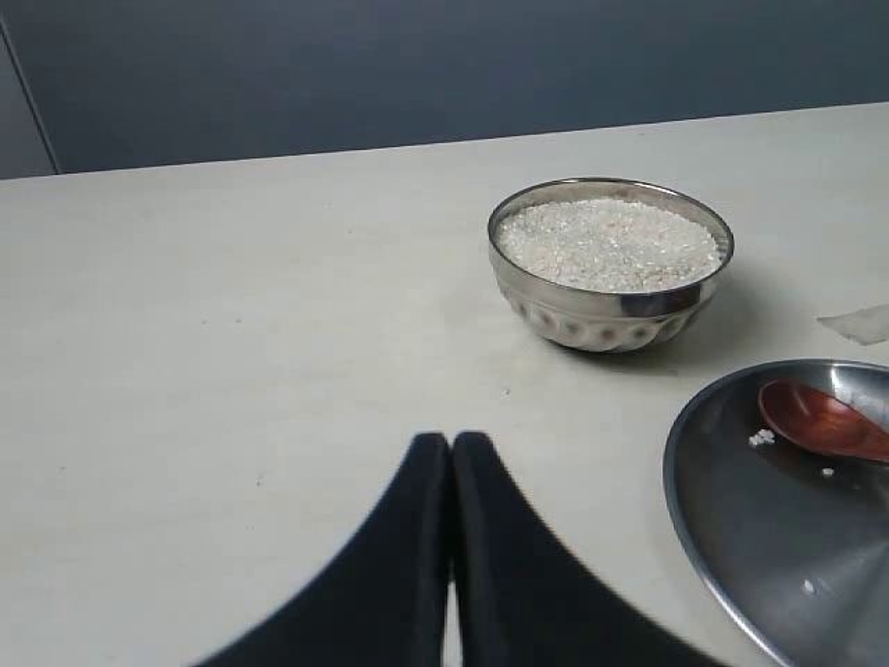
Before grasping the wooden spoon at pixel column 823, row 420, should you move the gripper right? Yes.
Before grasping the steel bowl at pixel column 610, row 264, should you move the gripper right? Yes.
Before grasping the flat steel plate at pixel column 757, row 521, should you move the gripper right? Yes.
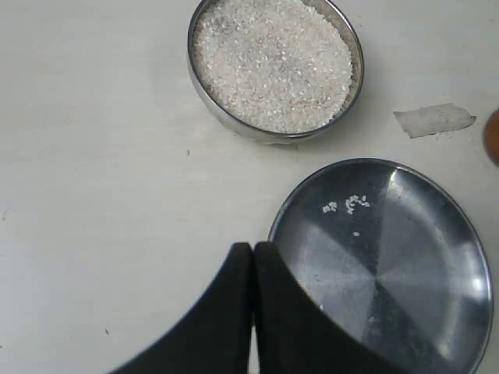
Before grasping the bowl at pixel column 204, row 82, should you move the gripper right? No.
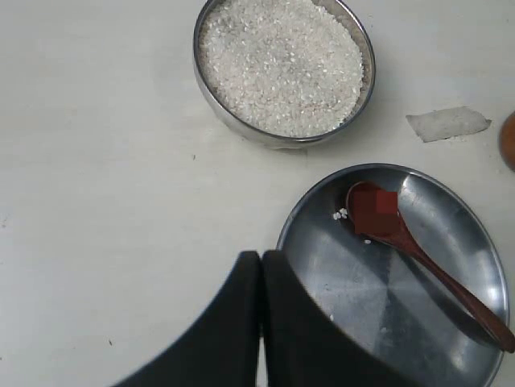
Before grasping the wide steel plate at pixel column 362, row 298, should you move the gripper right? Yes.
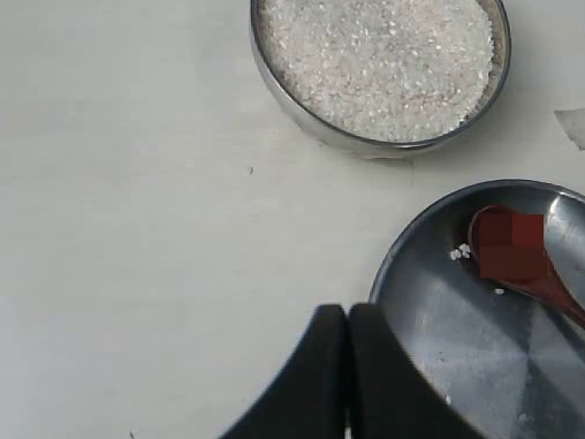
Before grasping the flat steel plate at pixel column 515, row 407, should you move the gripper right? Yes.
